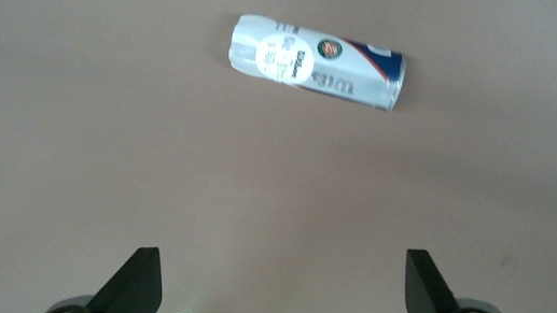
Where along the depth axis is the can located at (274,51), counting from the camera? [inches] 19 inches
I need the length of the can located at (274,51). [inches] 8 inches
